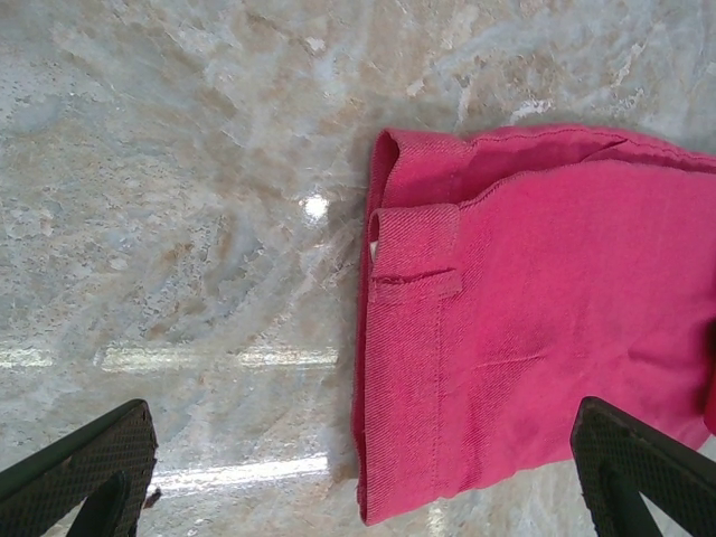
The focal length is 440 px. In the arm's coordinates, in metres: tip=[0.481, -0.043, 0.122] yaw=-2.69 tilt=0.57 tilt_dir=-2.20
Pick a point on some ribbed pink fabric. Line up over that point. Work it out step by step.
Ribbed pink fabric: pixel (540, 279)
Going straight down, the gripper lands at: (237, 301)
Error right in the image: about 0.175 m
Error up in the image: about -0.008 m, ignoring height (the point only appears above the landing spot because of the viewpoint)
Image right, in the arm's axes = (cos(yaw), sin(yaw)) = (cos(-2.69), sin(-2.69)) = (-0.900, -0.436)
Image up, in the arm's axes = (-sin(yaw), cos(yaw)) = (0.436, -0.900)
Move = error right * image right + error up * image up = 0.175 * (-0.900, -0.436) + (-0.008) * (0.436, -0.900) = (-0.161, -0.069) m
Target = tip + move = (0.481, -0.043) + (-0.161, -0.069) = (0.320, -0.112) m
Distance to move = sqrt((-0.161)^2 + (-0.069)^2) = 0.175 m
Lined up already (within 0.02 m)? 0.175 >= 0.02, so no
